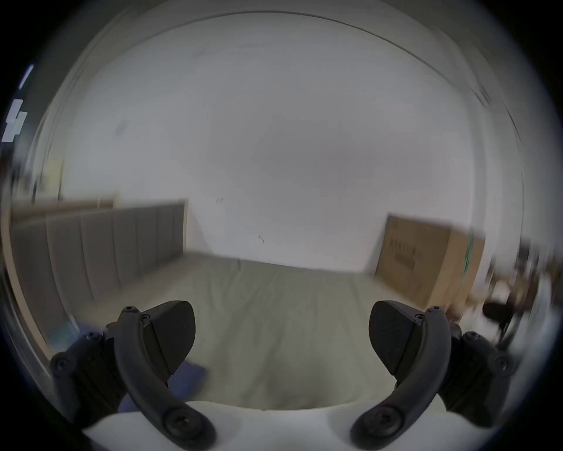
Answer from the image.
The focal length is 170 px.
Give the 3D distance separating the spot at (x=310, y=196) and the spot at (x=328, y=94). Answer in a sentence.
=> From the spot at (x=310, y=196) to the spot at (x=328, y=94) it is 83cm.
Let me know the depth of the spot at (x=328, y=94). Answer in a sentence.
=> The range from the camera to the spot at (x=328, y=94) is 98cm.
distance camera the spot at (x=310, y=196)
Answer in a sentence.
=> The camera sees the spot at (x=310, y=196) at a depth of 110cm.
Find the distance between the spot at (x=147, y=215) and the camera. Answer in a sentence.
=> From the lens, the spot at (x=147, y=215) is about 68cm away.
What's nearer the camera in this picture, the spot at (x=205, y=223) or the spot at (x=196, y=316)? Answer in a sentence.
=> The spot at (x=205, y=223) and the spot at (x=196, y=316) differ in depth, and the closer of them is the spot at (x=196, y=316).
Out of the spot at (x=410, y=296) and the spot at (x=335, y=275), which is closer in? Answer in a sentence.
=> Of the spot at (x=410, y=296) and the spot at (x=335, y=275), the one in front from the camera's view is the spot at (x=410, y=296).
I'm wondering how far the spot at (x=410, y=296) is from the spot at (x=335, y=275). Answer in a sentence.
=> The spot at (x=410, y=296) lies at a distance from the spot at (x=335, y=275) of about 52cm.
